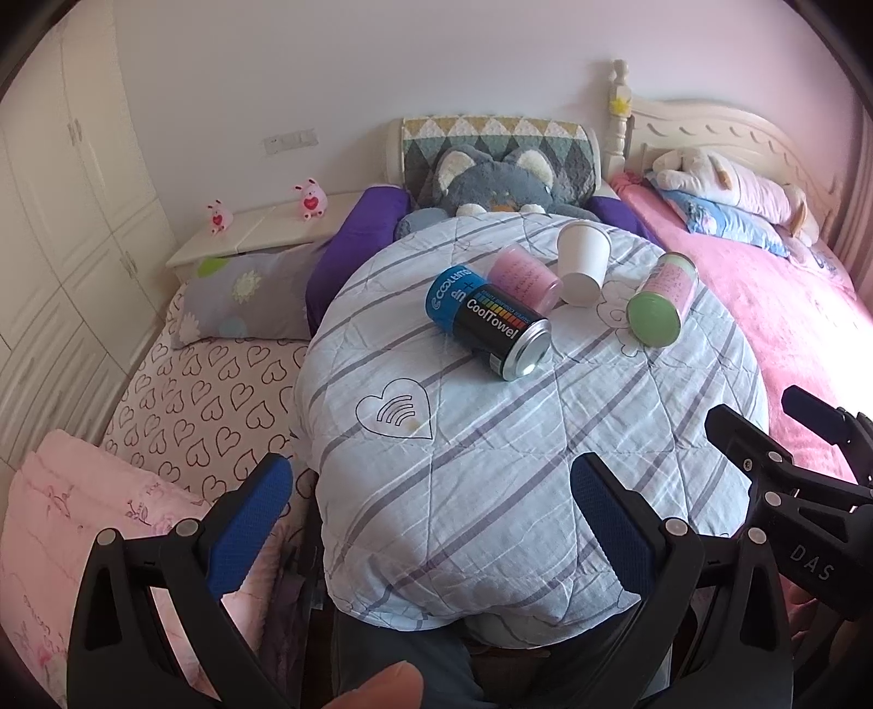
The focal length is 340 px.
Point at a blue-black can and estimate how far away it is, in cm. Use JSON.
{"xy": [510, 336], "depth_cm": 26.4}
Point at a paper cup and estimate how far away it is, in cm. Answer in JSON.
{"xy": [583, 245], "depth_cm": 35.2}
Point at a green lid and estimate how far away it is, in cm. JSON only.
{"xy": [653, 318], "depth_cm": 29.3}
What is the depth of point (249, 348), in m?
0.98
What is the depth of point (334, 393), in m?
0.30
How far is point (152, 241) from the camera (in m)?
1.31
